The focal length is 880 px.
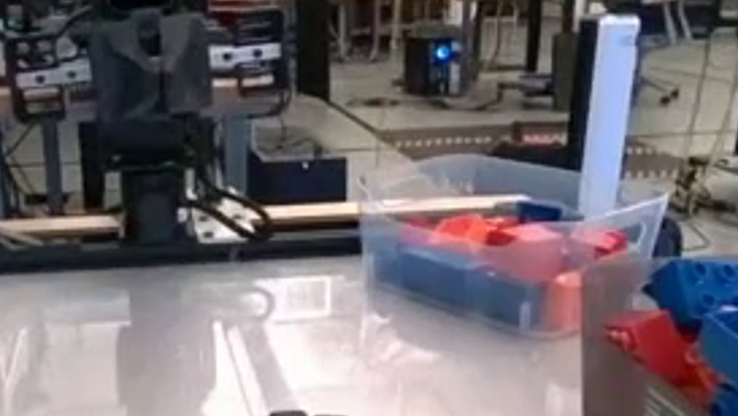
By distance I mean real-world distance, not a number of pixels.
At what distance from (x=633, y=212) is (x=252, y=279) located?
0.282 m

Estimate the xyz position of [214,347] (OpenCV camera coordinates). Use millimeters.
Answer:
(-102, 92, 570)

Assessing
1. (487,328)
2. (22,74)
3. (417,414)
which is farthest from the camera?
(487,328)

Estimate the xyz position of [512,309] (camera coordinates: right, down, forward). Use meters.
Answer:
(0.094, 0.070, 0.620)

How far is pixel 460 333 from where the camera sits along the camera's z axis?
0.610m

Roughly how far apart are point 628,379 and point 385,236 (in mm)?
278

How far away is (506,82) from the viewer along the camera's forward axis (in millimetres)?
4580

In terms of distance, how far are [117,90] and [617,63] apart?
6.897ft

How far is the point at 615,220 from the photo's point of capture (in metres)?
0.635

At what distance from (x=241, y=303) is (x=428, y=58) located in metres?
4.023

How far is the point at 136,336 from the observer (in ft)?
1.919

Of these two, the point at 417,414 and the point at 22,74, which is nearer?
the point at 417,414

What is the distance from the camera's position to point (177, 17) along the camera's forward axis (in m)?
0.564

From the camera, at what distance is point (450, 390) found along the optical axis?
52.7 cm

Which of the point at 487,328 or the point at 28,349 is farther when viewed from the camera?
the point at 487,328

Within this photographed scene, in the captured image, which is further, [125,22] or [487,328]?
[487,328]

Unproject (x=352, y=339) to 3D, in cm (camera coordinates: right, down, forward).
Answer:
(-1.2, 8.8, 59.4)

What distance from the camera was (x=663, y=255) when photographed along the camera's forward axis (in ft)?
2.273

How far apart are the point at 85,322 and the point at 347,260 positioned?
240 mm

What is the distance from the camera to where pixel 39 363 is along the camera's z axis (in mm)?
535

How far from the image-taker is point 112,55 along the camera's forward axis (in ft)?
1.853

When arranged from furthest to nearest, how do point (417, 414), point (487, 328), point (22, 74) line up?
point (487, 328) > point (22, 74) > point (417, 414)

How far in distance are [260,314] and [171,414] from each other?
160mm
